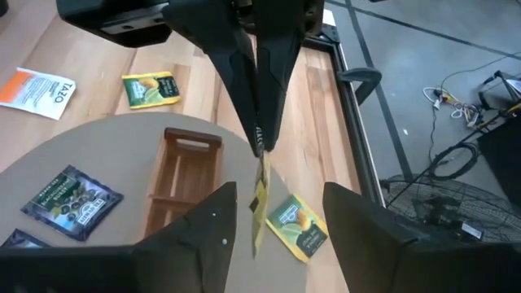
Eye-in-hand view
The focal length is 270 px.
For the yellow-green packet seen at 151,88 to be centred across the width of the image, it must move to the right.
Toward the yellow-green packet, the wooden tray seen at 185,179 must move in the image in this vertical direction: up.
